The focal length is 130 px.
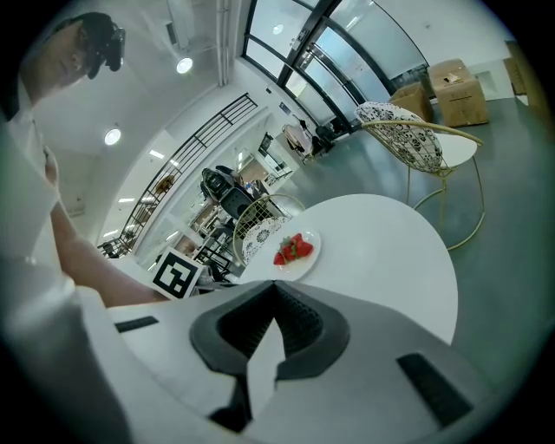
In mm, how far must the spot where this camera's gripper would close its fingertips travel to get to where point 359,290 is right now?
131

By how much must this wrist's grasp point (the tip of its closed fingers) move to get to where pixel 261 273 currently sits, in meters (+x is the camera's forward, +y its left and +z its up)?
(0.243, 0.036, -0.102)

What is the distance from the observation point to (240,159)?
503.3 centimetres

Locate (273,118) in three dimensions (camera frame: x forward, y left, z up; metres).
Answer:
(4.377, 0.130, 3.883)

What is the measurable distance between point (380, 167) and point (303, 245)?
2.059 meters

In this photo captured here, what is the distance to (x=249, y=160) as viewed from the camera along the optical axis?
5.181 meters

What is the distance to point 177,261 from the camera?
0.519 feet

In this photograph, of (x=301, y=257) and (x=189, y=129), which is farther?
(x=189, y=129)

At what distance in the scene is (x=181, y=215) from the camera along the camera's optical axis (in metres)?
4.131

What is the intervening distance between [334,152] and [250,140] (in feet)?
10.918

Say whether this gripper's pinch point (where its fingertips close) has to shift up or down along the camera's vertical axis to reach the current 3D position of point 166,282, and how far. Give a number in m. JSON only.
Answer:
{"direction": "down", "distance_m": 0.035}

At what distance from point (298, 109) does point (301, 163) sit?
1.942 meters

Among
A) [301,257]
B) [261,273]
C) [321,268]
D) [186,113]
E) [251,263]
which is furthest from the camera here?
[186,113]

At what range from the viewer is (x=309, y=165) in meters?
4.103

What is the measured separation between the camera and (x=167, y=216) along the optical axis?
12.761 feet

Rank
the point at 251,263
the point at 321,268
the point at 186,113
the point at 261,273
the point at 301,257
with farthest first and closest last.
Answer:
the point at 186,113 → the point at 251,263 → the point at 261,273 → the point at 301,257 → the point at 321,268

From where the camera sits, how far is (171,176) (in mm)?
3890

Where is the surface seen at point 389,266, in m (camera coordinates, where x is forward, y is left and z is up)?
(0.135, -0.148, -0.063)

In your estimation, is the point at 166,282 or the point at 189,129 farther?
the point at 189,129

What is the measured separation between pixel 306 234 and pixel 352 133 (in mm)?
4273

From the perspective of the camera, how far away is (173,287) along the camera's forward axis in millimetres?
139

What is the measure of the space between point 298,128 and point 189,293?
466.9 centimetres

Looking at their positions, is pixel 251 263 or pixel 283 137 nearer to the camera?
pixel 251 263

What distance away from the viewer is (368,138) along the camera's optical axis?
2.263 meters

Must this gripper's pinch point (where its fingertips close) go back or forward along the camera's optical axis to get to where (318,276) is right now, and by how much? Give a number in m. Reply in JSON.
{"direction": "forward", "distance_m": 0.107}

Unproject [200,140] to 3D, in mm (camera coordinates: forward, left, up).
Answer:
(3919, 2735, 2813)

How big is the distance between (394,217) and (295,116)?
478.9 cm
